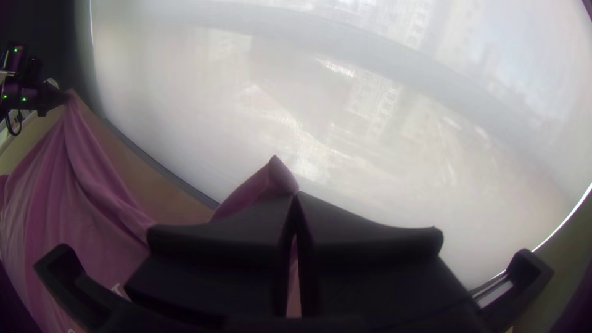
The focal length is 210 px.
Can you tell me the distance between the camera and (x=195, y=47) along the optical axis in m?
0.391

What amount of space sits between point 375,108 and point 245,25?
0.271m

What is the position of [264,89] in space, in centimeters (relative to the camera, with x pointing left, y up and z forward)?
(5.9, 9.7, 38.4)

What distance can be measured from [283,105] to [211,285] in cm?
36.7

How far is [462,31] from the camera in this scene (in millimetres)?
216

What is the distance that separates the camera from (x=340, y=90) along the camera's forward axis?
0.336 m

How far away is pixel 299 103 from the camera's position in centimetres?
37.2

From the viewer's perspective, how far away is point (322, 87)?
34.4cm

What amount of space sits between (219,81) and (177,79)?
154 millimetres

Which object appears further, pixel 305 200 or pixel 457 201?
pixel 457 201

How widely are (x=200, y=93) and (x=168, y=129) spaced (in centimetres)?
23.0

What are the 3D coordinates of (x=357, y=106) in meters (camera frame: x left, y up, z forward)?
(-0.101, 0.057, 0.338)

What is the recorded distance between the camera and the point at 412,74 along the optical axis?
0.282 metres

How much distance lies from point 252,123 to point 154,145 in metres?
0.488

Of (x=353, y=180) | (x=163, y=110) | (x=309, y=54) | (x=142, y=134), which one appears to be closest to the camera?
(x=309, y=54)

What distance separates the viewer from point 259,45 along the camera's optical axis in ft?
1.130

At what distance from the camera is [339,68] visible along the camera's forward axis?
0.320 meters

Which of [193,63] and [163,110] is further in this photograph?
[163,110]

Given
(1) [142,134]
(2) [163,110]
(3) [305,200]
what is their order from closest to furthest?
(3) [305,200], (2) [163,110], (1) [142,134]

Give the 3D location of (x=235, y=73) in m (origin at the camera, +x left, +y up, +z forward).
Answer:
(0.119, 0.134, 0.390)

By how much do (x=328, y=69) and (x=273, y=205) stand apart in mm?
292

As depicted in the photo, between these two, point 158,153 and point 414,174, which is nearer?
point 414,174

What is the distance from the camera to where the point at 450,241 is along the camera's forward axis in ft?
1.228
